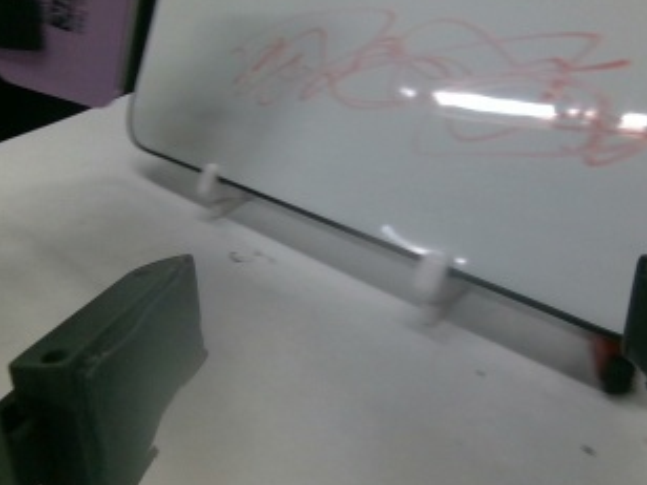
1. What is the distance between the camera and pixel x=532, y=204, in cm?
Looks like 17.4 cm.
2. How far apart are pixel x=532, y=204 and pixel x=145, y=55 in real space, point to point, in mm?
It's about 319 mm.
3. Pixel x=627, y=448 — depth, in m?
Looks like 0.148 m.
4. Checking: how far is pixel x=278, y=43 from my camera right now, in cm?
I'd say 27.3 cm.
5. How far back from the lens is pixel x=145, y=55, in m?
About 0.366 m.
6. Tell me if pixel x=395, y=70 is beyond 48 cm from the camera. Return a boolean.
false
